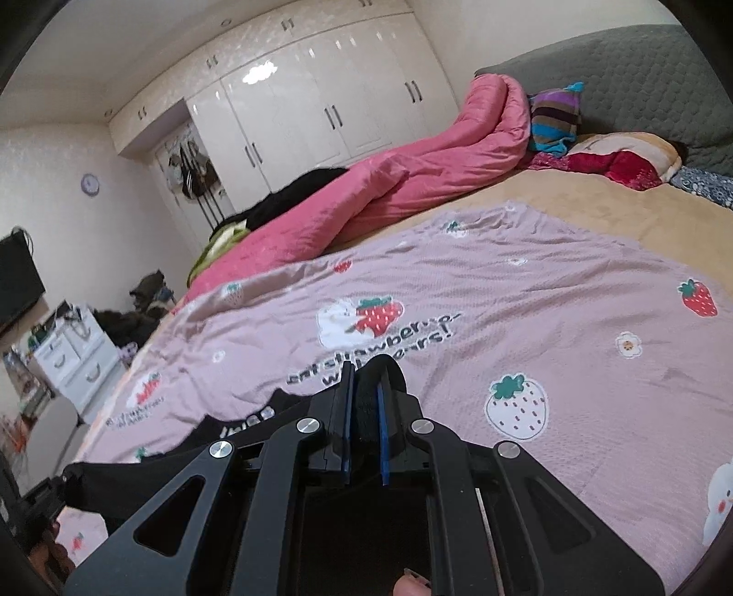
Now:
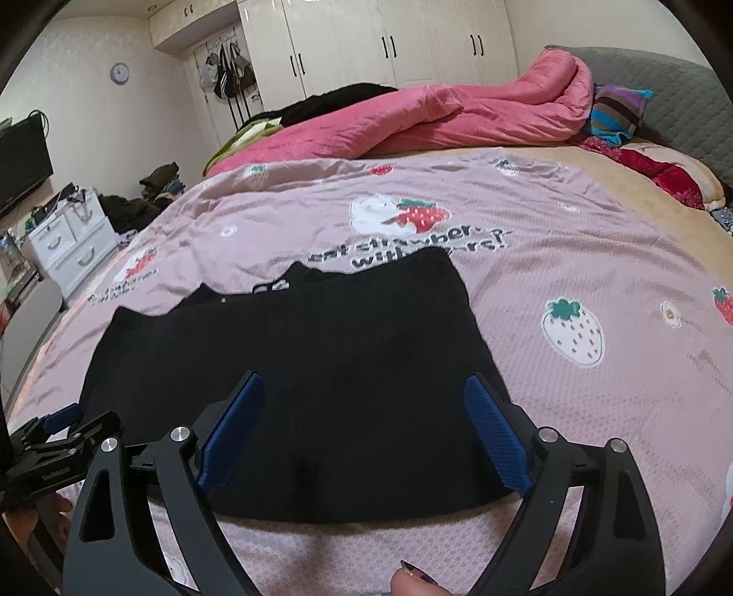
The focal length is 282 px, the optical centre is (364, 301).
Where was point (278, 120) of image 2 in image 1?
[244, 224]
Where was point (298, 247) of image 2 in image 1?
[278, 368]
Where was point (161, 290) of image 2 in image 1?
[172, 419]
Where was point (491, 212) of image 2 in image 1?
[441, 294]
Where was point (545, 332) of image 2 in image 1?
[488, 416]
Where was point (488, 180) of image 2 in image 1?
[438, 254]
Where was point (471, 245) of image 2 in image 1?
[420, 343]
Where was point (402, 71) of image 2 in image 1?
[351, 138]
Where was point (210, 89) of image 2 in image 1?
[179, 190]
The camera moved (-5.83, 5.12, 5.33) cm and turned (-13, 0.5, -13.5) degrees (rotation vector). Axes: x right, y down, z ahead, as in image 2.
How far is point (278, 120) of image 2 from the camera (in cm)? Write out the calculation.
Same point in image 1: (244, 224)
Lens distortion: too large to triangulate
Depth by eye ~ 93.1 cm
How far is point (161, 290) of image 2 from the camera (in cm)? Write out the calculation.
Same point in image 1: (172, 419)
Lens distortion: too large to triangulate
Depth by eye ~ 35.6 cm
